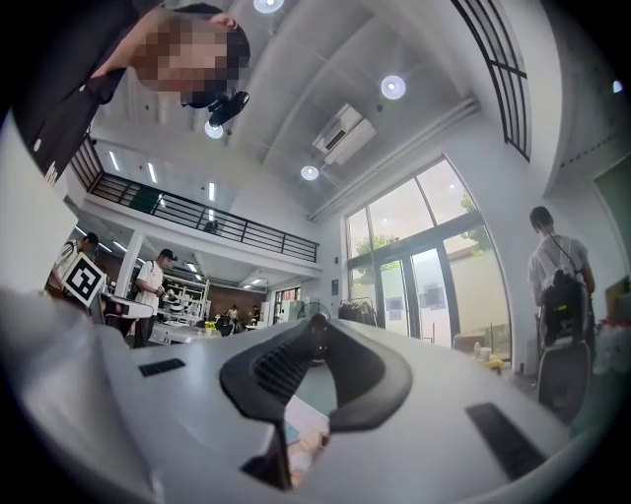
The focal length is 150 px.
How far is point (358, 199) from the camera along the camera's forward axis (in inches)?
173.61

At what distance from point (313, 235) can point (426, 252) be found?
3.916m

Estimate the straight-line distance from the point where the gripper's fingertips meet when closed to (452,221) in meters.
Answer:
3.547

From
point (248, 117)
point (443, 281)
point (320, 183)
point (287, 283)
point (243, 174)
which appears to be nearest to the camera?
point (443, 281)

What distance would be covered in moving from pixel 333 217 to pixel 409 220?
267.3cm

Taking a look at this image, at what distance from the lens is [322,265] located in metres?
5.044

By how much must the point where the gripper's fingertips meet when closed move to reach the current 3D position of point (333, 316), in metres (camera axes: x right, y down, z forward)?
(0.415, 1.885, 3.841)

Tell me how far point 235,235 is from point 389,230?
4.304 meters

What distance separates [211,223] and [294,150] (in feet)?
11.761

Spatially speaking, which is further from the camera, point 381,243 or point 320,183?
point 320,183

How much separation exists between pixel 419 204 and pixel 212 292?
29.844 ft

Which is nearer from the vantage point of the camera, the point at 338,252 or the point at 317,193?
the point at 338,252

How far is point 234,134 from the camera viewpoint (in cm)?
382.6

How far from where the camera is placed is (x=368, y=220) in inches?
168.33

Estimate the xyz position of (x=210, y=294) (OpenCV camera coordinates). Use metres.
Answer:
(-5.452, 2.358, 6.281)

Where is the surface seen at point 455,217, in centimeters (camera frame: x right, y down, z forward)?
(277.2, -63.2, 237.1)

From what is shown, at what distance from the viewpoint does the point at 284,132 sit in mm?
3843

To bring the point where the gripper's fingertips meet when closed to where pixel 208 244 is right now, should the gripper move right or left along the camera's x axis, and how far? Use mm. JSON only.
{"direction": "left", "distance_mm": 2823}

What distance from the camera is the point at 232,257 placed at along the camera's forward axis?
359.3cm

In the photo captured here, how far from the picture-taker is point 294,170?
5149 mm

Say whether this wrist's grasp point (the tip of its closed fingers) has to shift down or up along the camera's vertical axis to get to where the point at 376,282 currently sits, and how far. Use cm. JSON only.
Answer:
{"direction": "down", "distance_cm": 79.5}

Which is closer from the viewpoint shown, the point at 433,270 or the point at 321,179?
the point at 433,270

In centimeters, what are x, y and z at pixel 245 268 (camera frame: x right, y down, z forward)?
(-259.9, 71.3, 484.7)

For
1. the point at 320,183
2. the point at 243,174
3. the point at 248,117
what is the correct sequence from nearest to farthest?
the point at 248,117 → the point at 243,174 → the point at 320,183

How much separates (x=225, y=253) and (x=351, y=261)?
11.585 ft

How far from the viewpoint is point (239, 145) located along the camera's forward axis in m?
4.331

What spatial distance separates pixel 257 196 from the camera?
4.888m
